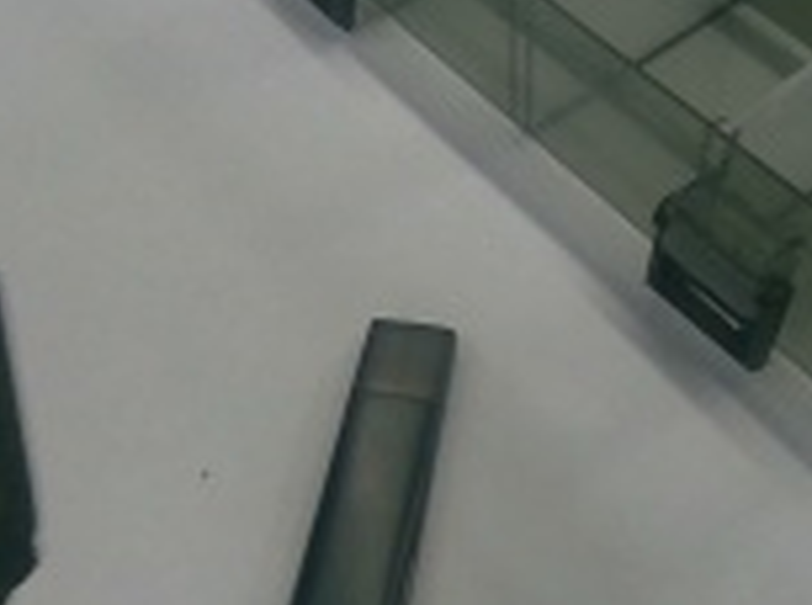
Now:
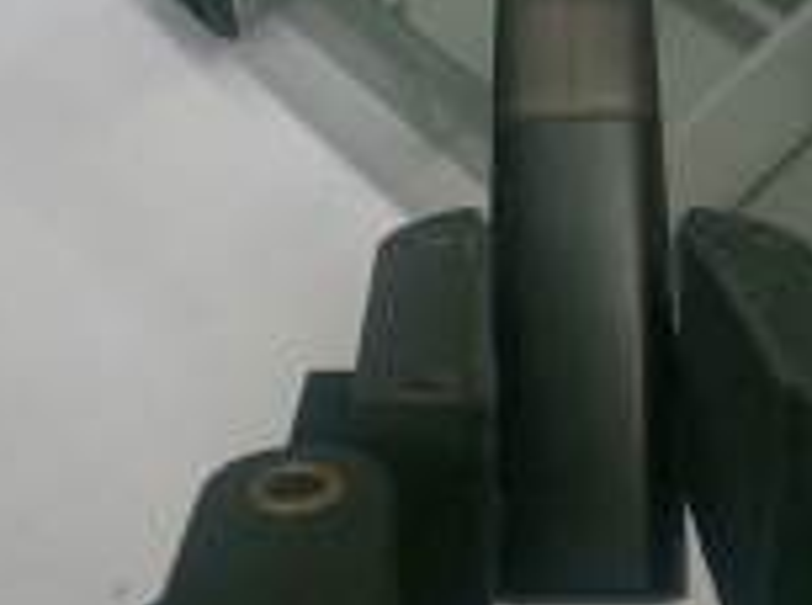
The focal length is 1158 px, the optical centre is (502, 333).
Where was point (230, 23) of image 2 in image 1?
[349, 16]
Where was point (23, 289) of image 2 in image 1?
[133, 212]
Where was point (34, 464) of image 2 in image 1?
[131, 358]
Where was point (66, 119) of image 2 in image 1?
[185, 80]
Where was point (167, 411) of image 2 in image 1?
[262, 325]
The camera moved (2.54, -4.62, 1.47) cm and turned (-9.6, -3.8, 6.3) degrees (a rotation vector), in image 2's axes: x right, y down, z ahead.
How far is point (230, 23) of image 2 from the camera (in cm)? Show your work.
Match in image 1: (349, 16)
Lens distortion: small
Corrected for the turn = (349, 16) rotated by (9.6, 3.8, -6.3) degrees = (373, -185)
Disparity in y = -185 − 23 = -208 px
Pixels from centre = -185 − 333 = -518 px
Depth = (focal length × move down − pixels from centre × move ahead) ÷ disparity = (1158 × (-4.62) − (-518) × 1.47) ÷ (-208) = (-5349.96 − (-761.46)) ÷ (-208) = -4588.5 ÷ (-208) = 22.1 cm
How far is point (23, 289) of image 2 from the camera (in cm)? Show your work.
Match in image 1: (133, 212)
Lens distortion: small
Corrected for the turn = (133, 212) rotated by (9.6, 3.8, -6.3) degrees = (185, 53)
Disparity in y = 53 − 289 = -236 px
Pixels from centre = 53 − 333 = -280 px
Depth = (focal length × move down − pixels from centre × move ahead) ÷ disparity = (1158 × (-4.62) − (-280) × 1.47) ÷ (-236) = (-5349.96 − (-411.6)) ÷ (-236) = -4938.36 ÷ (-236) = 20.9 cm
